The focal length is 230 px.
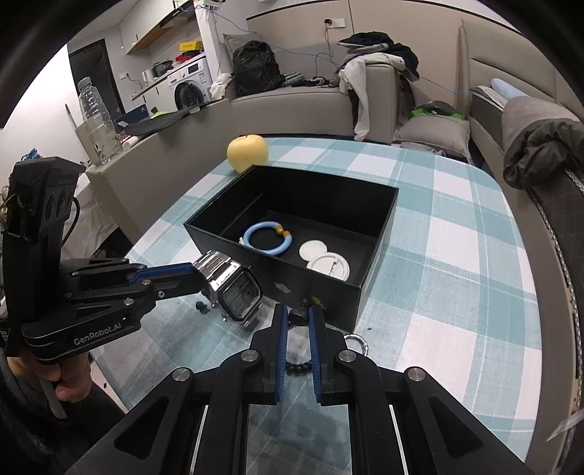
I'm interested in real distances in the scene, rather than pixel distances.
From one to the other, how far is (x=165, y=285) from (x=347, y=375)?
0.132m

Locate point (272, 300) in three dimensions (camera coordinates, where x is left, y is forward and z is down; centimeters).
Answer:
(2.6, 21.2, 4.6)

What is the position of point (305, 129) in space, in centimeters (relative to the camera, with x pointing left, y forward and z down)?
(-4.2, 131.5, -80.7)

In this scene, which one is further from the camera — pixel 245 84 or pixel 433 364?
pixel 245 84

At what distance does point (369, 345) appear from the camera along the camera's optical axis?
0.559 feet

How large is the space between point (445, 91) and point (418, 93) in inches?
9.25

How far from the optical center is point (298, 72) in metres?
1.398

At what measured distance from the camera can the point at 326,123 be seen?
121.2cm

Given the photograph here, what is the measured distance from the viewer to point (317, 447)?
120 mm

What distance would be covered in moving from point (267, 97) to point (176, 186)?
3.866 ft

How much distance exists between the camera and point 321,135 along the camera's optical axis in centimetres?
131.2

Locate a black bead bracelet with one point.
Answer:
[296,367]

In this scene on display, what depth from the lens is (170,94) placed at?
1.636m

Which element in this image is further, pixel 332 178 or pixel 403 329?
pixel 332 178

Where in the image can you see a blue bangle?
(268, 238)

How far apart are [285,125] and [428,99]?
114.9 centimetres

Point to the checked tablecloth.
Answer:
[456,263]

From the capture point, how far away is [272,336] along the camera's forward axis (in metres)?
0.093

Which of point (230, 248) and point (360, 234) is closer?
point (230, 248)

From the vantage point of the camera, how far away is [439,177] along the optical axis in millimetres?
319
